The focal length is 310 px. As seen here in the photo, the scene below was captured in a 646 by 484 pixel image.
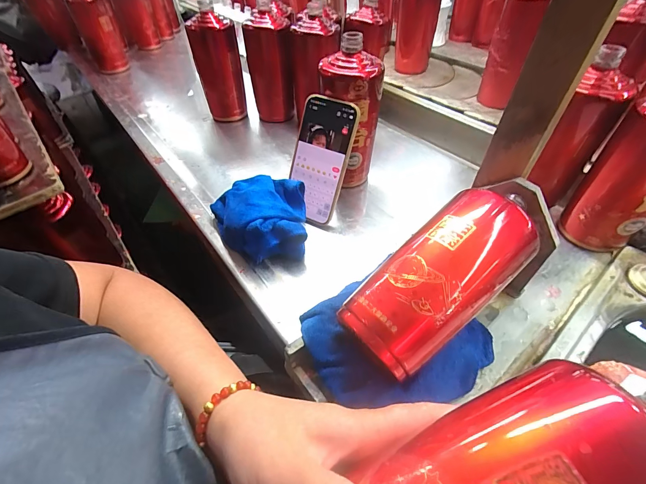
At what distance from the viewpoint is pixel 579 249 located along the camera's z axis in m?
0.40

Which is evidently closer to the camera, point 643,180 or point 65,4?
point 643,180

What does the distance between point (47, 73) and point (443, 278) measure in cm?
197.8

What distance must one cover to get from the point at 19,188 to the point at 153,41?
0.69 meters

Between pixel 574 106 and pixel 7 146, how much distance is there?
705mm

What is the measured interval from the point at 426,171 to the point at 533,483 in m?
0.54

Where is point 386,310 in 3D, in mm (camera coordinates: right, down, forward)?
(47, 51, 234)

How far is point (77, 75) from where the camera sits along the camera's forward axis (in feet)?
4.79

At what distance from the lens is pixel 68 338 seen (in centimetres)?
18.1

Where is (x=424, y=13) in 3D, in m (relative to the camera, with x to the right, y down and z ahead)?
(0.209, -0.474, 0.650)

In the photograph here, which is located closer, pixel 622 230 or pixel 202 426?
pixel 202 426

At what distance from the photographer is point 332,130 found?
400 millimetres

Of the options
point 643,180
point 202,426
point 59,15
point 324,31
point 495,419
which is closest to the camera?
point 495,419

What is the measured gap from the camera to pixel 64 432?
0.466ft

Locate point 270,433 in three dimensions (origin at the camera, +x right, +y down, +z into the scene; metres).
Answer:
(-0.027, 0.099, 0.163)

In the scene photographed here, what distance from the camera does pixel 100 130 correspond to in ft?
4.92

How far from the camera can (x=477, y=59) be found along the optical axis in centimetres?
69.1

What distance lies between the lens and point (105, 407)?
6.47 inches

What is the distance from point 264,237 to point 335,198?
11.4 centimetres

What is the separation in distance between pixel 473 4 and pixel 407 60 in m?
0.20

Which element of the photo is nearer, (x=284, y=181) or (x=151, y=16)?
(x=284, y=181)

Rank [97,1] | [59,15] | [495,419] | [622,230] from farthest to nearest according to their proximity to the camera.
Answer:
1. [59,15]
2. [97,1]
3. [622,230]
4. [495,419]

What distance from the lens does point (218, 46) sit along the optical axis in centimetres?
52.8
